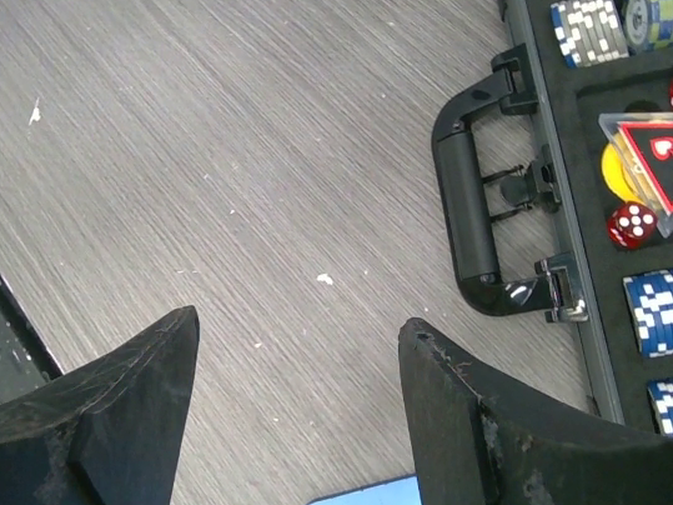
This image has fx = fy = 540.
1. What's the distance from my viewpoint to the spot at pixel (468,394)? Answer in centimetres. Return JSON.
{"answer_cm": 8.9}
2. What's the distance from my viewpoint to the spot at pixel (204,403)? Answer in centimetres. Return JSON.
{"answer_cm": 35.9}
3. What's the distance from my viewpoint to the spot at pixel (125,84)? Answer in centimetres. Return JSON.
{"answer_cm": 41.8}
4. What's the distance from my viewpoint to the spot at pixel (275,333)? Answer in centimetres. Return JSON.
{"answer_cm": 35.9}
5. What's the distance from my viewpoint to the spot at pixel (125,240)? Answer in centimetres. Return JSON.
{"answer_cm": 39.3}
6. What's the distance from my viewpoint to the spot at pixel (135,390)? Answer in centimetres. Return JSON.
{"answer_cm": 9.3}
